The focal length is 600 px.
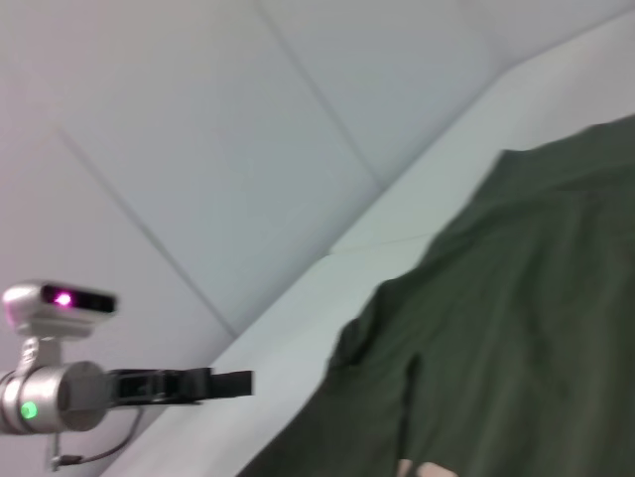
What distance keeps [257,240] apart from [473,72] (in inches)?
23.74

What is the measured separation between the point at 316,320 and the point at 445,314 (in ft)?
0.890

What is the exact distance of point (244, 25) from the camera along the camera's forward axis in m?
1.010

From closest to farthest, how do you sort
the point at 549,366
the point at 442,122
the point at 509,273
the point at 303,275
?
1. the point at 549,366
2. the point at 509,273
3. the point at 303,275
4. the point at 442,122

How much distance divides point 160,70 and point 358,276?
0.455 metres

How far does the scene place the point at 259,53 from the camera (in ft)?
3.363

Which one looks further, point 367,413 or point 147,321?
point 147,321

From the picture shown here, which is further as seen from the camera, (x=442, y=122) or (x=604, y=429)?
(x=442, y=122)

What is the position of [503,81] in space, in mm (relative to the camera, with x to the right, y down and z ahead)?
(365, -323, 1225)

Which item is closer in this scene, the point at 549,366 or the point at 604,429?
the point at 604,429

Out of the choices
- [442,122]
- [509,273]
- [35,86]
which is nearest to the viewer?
[509,273]

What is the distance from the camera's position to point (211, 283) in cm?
97.8

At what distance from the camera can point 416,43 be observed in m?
1.186

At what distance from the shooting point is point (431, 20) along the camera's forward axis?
47.38 inches

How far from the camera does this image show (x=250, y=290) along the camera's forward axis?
100.8 centimetres

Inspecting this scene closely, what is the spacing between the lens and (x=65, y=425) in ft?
1.598

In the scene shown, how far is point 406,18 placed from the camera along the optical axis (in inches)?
46.20

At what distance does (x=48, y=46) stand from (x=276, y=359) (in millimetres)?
554

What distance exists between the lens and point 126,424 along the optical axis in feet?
2.963

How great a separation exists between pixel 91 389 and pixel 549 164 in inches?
20.71

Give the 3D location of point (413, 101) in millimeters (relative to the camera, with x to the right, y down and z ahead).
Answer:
(177, -274, 1184)

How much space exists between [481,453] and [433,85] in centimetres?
95.7

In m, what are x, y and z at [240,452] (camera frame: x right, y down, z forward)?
(-0.084, 0.216, 0.618)
